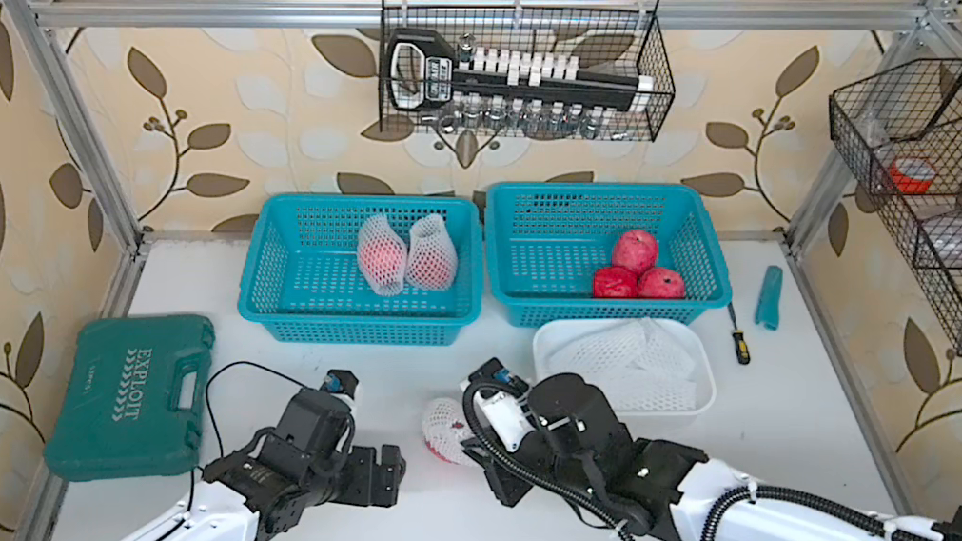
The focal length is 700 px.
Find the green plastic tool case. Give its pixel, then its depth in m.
(134, 401), 0.965 m
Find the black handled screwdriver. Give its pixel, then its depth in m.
(743, 352), 1.062 m
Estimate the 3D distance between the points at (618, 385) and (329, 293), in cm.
47.8
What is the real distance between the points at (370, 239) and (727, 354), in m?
0.58
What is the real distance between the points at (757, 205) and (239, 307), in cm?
88.4
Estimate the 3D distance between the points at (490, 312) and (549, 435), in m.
0.48
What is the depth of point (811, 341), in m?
1.09
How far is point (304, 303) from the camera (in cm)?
113.9
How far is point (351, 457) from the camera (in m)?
0.78
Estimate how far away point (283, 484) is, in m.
0.62
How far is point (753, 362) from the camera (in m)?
1.06
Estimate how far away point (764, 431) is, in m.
0.98
